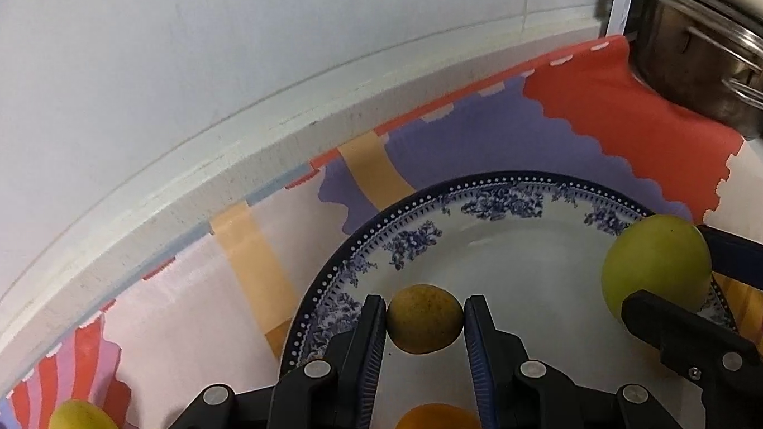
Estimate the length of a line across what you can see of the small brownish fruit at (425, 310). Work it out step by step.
Actual span ≈ 2.4 cm
Edge pixels: (425, 284), (425, 354)
Span in pixels = 354 − 284 = 70 px
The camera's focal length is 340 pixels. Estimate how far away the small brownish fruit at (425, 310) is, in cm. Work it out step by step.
Depth = focal length × actual span / span in pixels = 340 × 2.4 / 70 = 11.7 cm
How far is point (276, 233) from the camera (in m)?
0.18
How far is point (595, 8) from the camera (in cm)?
29.5
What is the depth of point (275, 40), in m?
0.15
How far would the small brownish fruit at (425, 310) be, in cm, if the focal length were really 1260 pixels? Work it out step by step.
Depth = focal length × actual span / span in pixels = 1260 × 2.4 / 70 = 43.2 cm
